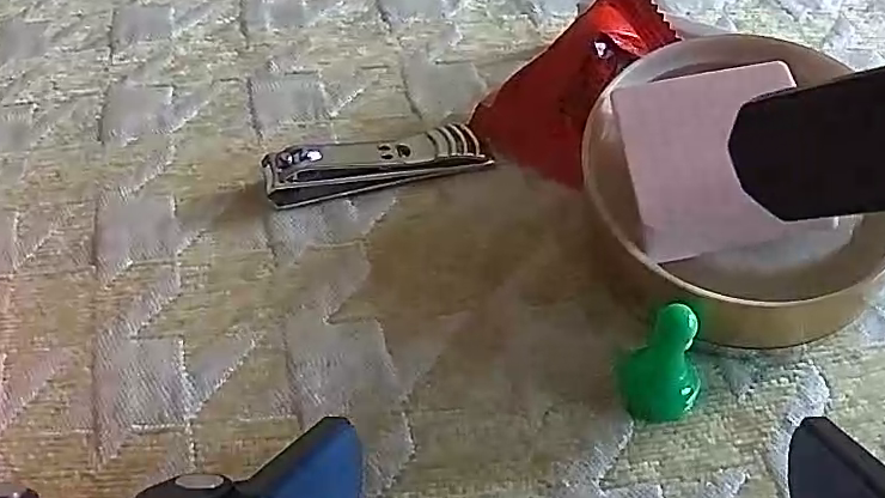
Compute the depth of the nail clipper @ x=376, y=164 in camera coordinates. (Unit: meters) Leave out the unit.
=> 0.210
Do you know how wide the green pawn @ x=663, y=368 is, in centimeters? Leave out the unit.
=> 1.5
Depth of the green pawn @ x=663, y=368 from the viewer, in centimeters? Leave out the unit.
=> 17.0
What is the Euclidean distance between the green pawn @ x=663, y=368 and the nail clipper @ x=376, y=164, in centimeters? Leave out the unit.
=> 8.6
